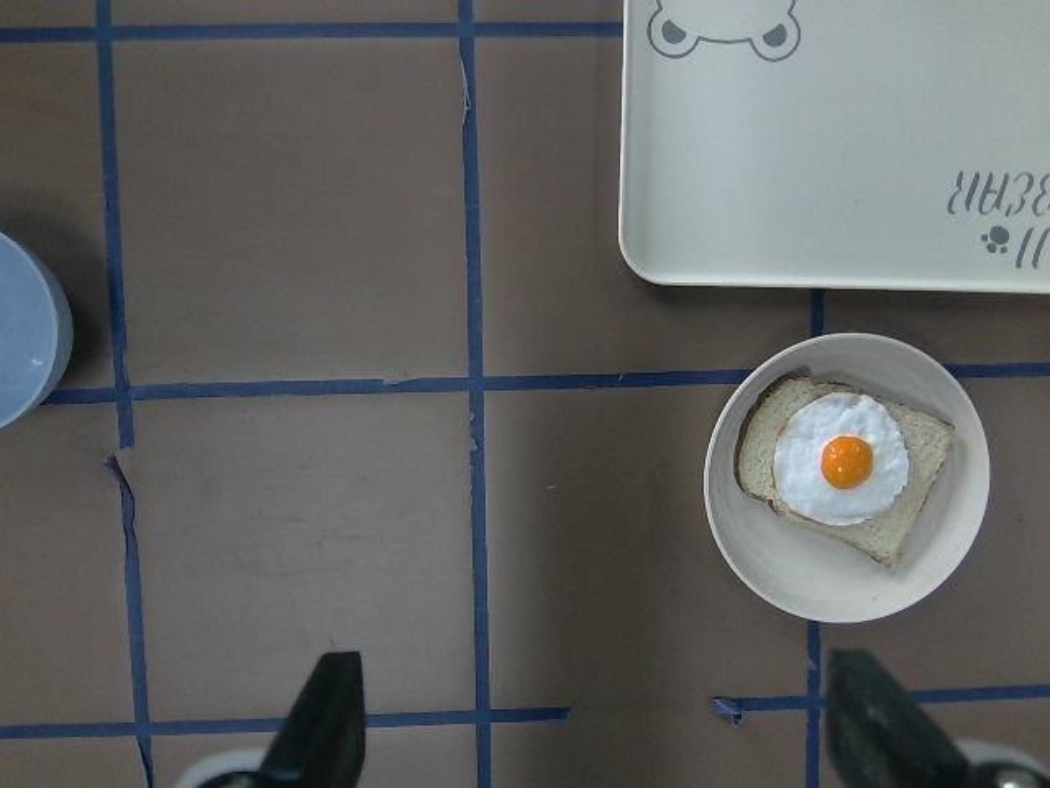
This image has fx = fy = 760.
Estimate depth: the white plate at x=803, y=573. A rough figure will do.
54 cm
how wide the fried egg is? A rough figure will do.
9 cm
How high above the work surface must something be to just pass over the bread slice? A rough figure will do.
2 cm
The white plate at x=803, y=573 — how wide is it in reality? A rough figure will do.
20 cm
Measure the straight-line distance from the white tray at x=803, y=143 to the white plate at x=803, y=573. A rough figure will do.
30 cm
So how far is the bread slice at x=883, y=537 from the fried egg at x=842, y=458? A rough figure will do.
7 cm
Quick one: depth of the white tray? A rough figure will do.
52 cm
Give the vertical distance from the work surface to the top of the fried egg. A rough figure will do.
3 cm
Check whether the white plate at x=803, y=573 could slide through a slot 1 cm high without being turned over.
No
